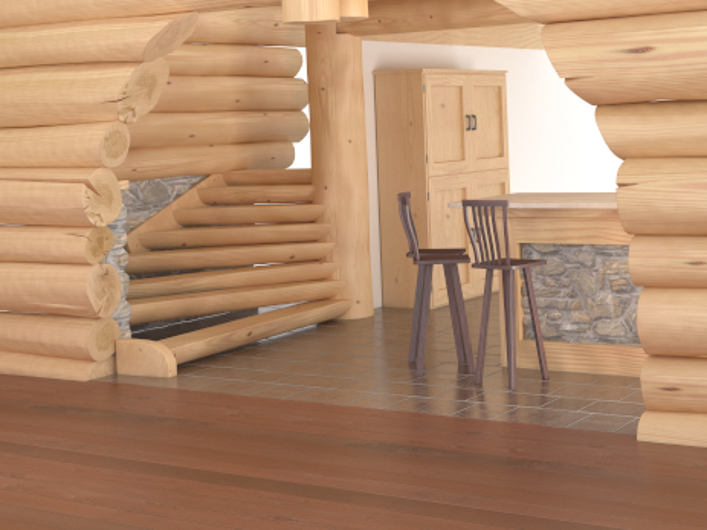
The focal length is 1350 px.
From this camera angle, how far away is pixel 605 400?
29.7 feet

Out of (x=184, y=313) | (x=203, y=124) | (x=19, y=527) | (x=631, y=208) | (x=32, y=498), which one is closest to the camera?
(x=19, y=527)

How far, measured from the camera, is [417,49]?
14.4m

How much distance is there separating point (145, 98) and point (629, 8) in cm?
414

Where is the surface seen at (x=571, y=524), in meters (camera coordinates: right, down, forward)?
(1.02, 1.20, 6.43)

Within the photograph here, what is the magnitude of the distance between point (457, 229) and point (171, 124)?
3.20 metres

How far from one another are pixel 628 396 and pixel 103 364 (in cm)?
407

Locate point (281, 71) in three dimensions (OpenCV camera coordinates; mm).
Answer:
(-773, -2085, 14463)

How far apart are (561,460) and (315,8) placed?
3.41 m

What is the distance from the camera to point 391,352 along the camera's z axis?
11246 millimetres

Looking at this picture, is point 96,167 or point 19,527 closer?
point 19,527

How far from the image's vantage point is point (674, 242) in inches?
309

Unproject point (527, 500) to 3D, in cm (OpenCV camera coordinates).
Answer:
(86, 116, 685)

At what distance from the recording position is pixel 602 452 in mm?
7711

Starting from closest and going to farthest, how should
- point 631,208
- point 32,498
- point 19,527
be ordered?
point 19,527 < point 32,498 < point 631,208

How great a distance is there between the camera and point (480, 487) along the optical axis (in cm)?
711

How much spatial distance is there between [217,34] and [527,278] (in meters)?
5.11

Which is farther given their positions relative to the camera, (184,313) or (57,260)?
(184,313)

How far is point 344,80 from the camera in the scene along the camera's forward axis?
42.6ft

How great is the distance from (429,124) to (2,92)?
4470 mm

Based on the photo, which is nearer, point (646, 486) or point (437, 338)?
point (646, 486)

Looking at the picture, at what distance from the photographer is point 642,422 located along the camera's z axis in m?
7.99

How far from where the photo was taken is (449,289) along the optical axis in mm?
10652
